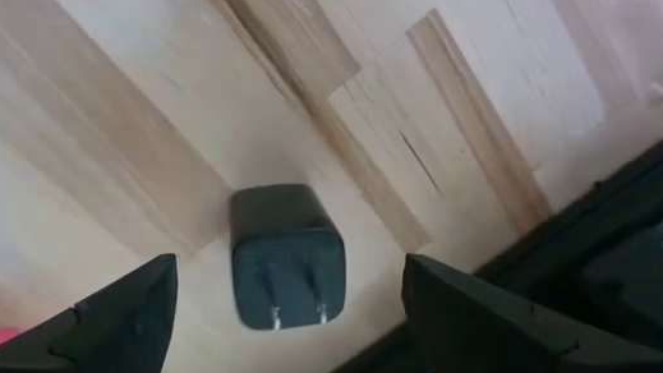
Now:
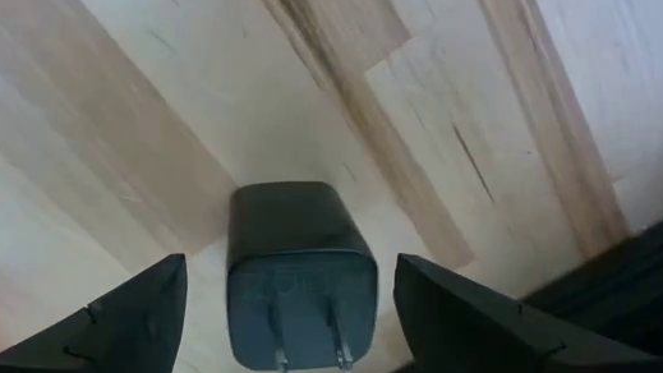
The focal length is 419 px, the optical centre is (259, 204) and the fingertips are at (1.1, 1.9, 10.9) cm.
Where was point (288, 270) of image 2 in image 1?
[276, 247]
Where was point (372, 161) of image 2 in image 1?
[339, 164]
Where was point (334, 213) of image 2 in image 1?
[311, 207]
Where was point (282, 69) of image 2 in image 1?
[262, 97]
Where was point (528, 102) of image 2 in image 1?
[457, 112]
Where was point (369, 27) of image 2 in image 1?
[328, 62]
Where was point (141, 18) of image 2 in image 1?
[154, 65]
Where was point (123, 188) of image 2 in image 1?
[142, 197]
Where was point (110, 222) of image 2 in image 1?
[131, 225]
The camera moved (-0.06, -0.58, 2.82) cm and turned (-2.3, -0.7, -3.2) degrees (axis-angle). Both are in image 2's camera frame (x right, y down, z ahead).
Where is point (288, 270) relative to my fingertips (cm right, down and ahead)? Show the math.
Same point in image 1: (276, 247)
Lens distortion: small
Corrected for the turn = (276, 247) rotated by (2.3, 0.7, 3.2) degrees = (279, 231)
Shift in y = 231 - 270 = -39 px
Pixels from centre = 231 - 204 = 27 px
Depth = (focal length * move down - pixels from centre * move ahead) / shift = (419 * (-0.58) - 27 * 2.82) / (-39) = (-243.02 - 76.14) / (-39) = -319.16 / (-39) = 8.2 cm
Right of the camera = (x - centre x) * depth / focal length = (288 - 259) * 8.2 / 419 = 0.6 cm
Down from the camera = (y - centre y) * depth / focal length = (270 - 204) * 8.2 / 419 = 1.3 cm
Offset = (right, down, depth) - fingertips = (0.6, 1.3, 8.2) - (1.1, 1.9, 10.9) = (-0.5, -0.6, -2.7) cm
Between the fingers? maybe
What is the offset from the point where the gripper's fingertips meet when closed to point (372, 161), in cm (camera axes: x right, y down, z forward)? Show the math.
Same point in image 1: (339, 164)
Lens distortion: small
Corrected for the turn = (339, 164) rotated by (2.3, 0.7, 3.2) degrees = (347, 152)
Shift in x = 347 - 372 = -25 px
Pixels from centre = 347 - 259 = 88 px
Depth = (focal length * move right - pixels from centre * move ahead) / shift = (419 * (-0.06) - 88 * 2.82) / (-25) = (-25.14 - 248.16) / (-25) = -273.3 / (-25) = 10.9 cm
Right of the camera = (x - centre x) * depth / focal length = (372 - 259) * 10.9 / 419 = 2.9 cm
Down from the camera = (y - centre y) * depth / focal length = (161 - 204) * 10.9 / 419 = -1.1 cm
Offset = (right, down, depth) - fingertips = (2.9, -1.1, 10.9) - (1.1, 1.9, 10.9) = (1.8, -3.0, 0.0) cm
Between the fingers? no
